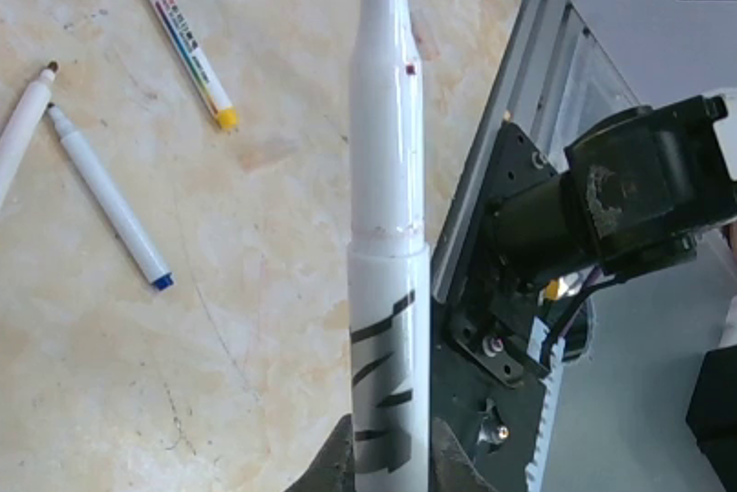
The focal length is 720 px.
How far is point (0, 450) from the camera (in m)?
0.25
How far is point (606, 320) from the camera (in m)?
0.57
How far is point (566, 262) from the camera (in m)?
0.44
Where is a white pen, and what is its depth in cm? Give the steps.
Pixel: (75, 143)
Endpoints: (50, 103), (167, 288)
Apparent size = sqrt((167 - 50)^2 + (288 - 103)^2) = 219 px
True size ≈ 8.6 cm
Distance from the camera = focal length * true size / apparent size = 720 * 8.6 / 219 = 28.3 cm
